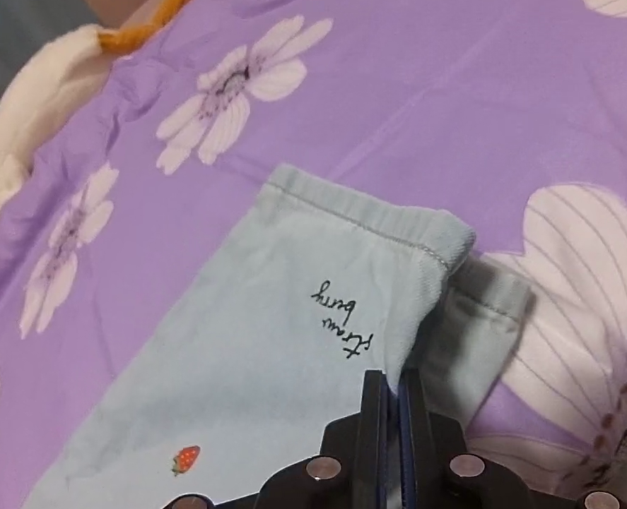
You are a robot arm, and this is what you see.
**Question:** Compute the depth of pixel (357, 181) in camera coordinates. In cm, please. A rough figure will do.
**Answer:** About 23 cm from the camera.

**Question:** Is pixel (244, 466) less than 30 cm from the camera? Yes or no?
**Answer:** yes

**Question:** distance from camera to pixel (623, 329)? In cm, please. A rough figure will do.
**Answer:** About 13 cm.

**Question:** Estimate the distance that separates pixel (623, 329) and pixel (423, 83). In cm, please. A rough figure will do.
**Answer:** Straight line: 18 cm.

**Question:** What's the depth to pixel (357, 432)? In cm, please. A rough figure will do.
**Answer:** Close to 10 cm.

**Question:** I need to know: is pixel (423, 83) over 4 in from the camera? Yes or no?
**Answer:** yes

